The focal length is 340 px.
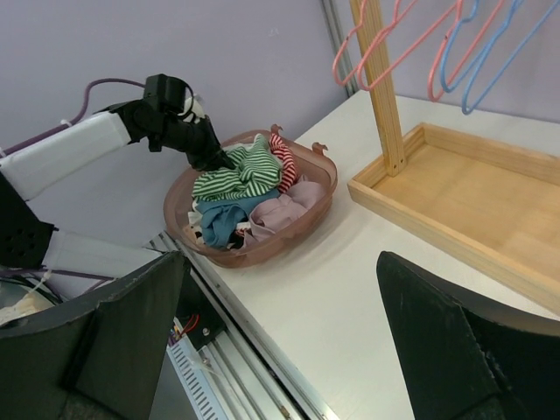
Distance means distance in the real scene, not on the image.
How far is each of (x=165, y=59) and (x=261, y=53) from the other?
252mm

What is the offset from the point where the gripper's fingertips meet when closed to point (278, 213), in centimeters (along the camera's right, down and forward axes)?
(-0.7, -2.1, 50.8)

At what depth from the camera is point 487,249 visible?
50.1 centimetres

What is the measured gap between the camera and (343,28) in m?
0.965

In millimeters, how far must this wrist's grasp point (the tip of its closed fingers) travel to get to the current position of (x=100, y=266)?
455

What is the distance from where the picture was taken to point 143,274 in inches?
4.40

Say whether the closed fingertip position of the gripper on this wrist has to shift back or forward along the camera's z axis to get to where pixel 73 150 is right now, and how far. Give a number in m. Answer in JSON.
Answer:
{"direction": "forward", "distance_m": 0.318}

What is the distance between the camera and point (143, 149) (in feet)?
2.715

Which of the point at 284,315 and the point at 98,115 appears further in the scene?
the point at 284,315

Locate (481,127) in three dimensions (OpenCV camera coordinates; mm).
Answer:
(445, -194, 762)

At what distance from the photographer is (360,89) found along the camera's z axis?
1.091m

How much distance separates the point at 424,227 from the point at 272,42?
63.5cm

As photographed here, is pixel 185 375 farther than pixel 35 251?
Yes

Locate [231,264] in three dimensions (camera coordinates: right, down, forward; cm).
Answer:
(-10.4, 10.2, 68.6)

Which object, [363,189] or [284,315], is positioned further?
[363,189]

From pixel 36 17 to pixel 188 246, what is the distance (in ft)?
1.673

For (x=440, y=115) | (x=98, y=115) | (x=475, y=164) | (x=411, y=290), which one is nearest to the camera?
(x=411, y=290)

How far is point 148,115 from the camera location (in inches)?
21.56

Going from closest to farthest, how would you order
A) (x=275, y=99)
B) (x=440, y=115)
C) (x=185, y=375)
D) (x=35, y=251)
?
(x=35, y=251) → (x=185, y=375) → (x=440, y=115) → (x=275, y=99)

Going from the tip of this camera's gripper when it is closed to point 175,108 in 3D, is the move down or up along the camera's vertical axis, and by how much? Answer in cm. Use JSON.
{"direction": "up", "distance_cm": 20.1}

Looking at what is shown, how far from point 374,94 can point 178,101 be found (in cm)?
34.9

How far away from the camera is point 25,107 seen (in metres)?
0.671

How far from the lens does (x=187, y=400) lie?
0.575 m

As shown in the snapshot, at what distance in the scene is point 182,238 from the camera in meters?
0.741

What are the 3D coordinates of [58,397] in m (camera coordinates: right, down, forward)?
(-0.045, 0.037, 0.068)

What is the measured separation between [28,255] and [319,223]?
512 mm

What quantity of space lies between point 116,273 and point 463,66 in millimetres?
828
